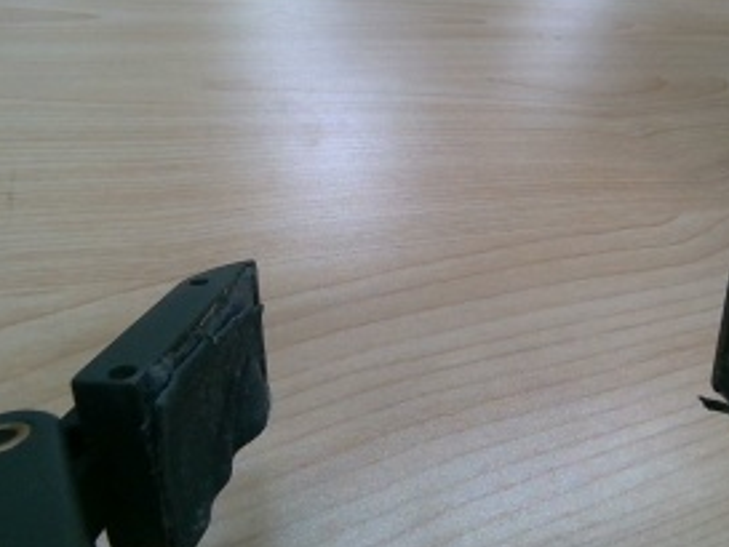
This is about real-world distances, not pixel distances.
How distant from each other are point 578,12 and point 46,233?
0.965 ft

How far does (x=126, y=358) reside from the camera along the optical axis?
2.73 inches

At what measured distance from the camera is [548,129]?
22.7 cm

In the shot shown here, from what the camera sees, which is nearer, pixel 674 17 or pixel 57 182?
pixel 57 182

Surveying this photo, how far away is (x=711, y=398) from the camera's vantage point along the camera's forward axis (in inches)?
5.61

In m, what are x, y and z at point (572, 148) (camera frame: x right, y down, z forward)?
(0.082, -0.049, 0.220)

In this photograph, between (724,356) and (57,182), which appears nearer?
(724,356)

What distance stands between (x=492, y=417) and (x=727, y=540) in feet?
0.188

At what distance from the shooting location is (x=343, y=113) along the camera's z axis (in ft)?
0.707

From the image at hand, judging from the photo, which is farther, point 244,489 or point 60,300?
point 60,300

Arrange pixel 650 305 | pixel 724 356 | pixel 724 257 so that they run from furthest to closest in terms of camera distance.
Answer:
pixel 724 257
pixel 650 305
pixel 724 356

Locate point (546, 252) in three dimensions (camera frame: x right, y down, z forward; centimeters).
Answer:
(5.7, -0.7, 17.6)

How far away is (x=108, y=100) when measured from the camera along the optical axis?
0.203 metres

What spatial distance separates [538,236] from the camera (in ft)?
0.593

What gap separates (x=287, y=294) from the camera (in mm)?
153

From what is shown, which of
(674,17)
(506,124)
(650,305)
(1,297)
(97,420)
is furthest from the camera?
(674,17)

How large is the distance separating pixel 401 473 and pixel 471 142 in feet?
0.435

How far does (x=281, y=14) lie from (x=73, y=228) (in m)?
0.151

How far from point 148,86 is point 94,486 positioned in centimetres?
17.4

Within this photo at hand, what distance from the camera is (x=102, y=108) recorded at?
0.654 ft

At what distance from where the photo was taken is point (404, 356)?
0.469ft

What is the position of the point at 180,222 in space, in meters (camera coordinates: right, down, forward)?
(-0.050, -0.014, 0.167)

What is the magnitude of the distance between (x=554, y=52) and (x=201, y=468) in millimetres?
268
